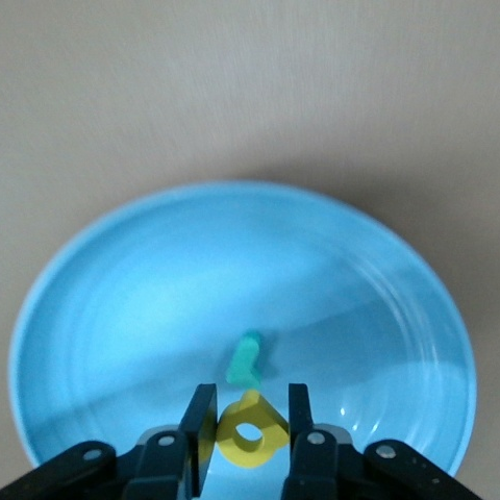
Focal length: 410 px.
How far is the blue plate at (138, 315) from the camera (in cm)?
16.6
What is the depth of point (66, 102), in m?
0.163
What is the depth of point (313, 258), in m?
0.171
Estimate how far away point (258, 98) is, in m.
0.161
